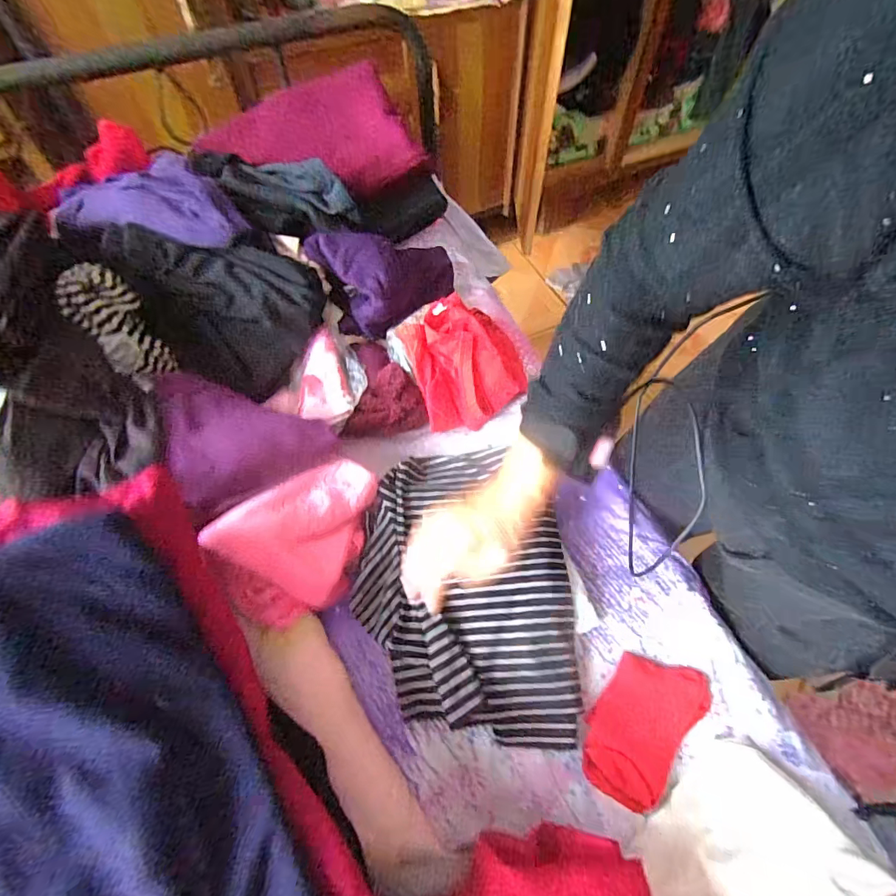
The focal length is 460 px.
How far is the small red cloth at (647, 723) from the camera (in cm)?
48.3
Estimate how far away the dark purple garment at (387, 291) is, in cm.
71.8
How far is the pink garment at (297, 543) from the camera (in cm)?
52.2
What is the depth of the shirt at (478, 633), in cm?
54.1
